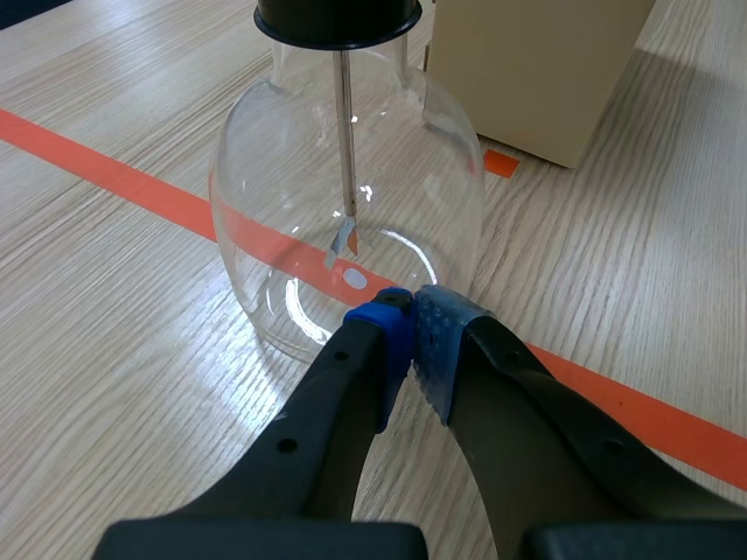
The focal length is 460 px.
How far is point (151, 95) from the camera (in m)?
0.298
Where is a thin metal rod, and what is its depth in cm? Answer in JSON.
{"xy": [341, 57], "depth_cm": 10.4}
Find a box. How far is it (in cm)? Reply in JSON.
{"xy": [532, 67], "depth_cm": 22.8}
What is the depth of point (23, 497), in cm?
15.0
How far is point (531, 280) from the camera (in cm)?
20.9
